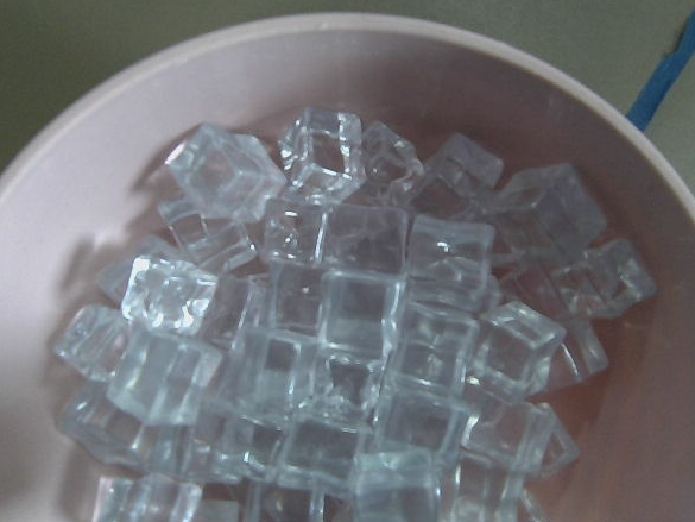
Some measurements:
When the spot at pixel (294, 132) and the spot at pixel (403, 48) are compared by distance to the camera, the closer is the spot at pixel (403, 48).
